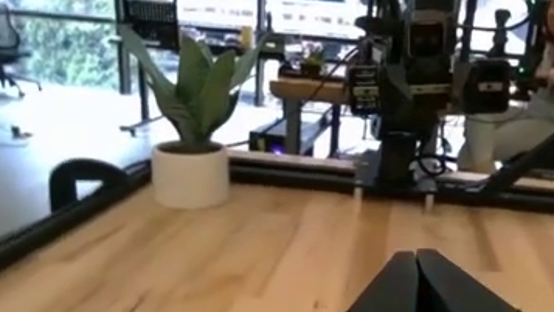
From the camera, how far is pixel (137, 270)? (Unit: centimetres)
49.5 cm

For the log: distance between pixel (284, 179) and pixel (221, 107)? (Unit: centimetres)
16.2 cm

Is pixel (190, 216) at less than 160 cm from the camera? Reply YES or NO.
YES

